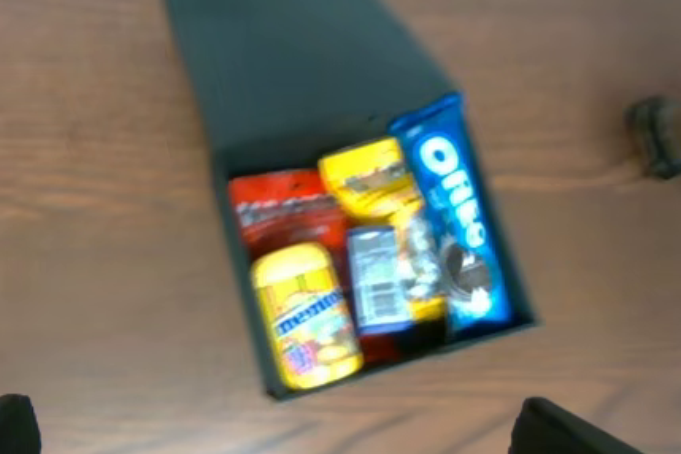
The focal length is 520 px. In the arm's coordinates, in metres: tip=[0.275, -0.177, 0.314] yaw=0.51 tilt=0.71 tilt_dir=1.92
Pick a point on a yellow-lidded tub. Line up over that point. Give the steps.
Yellow-lidded tub: pixel (307, 319)
Spot straight below the gripper: (213, 383)
Error right in the image ≈ 0.057 m
Error up in the image ≈ 0.043 m
Image right, in the arm's axes = (cos(yaw), sin(yaw)) = (cos(0.51), sin(0.51)) = (0.873, 0.488)
Image up, in the arm's axes = (-sin(yaw), cos(yaw)) = (-0.488, 0.873)
Move = error right * image right + error up * image up = 0.057 * (0.873, 0.488) + 0.043 * (-0.488, 0.873) = (0.029, 0.065) m
Goal = tip + move = (0.275, -0.177) + (0.029, 0.065) = (0.304, -0.112) m
Distance to move = sqrt(0.029^2 + 0.065^2) = 0.071 m
Lined up to begin with (within 0.02 m)? 0.071 >= 0.02, so no
